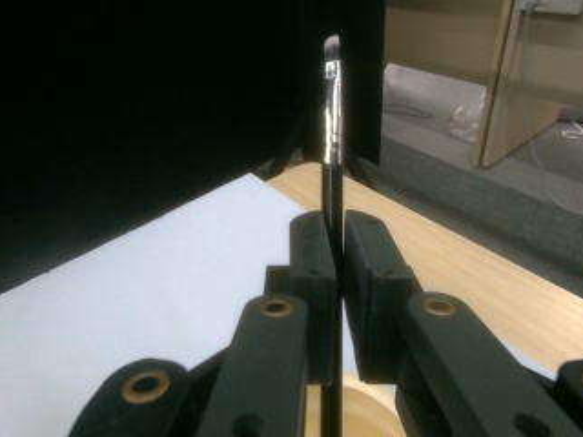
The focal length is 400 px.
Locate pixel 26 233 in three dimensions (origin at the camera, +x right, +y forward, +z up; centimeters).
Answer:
(-44.4, 66.3, -2.6)

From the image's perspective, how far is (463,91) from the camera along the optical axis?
221.5 cm

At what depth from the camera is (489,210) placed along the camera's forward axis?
1.490 metres

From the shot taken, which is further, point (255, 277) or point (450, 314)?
point (255, 277)

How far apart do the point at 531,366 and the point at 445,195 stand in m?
1.435

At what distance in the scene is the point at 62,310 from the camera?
1.165ft

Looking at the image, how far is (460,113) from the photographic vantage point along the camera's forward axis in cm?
202.5

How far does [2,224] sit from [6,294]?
1.066 ft

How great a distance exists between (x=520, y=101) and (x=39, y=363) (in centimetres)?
175.4

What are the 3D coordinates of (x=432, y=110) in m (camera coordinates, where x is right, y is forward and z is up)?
(0.763, 2.124, 0.586)

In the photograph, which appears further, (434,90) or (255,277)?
(434,90)

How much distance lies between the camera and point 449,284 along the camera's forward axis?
0.354 m

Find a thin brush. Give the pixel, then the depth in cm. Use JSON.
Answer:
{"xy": [332, 137], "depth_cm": 10.2}

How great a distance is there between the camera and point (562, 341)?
0.984 feet

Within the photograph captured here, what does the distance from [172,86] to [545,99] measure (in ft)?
4.123

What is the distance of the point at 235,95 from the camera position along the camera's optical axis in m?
0.941

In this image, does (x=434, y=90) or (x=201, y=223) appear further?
(x=434, y=90)

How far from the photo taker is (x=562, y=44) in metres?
1.234
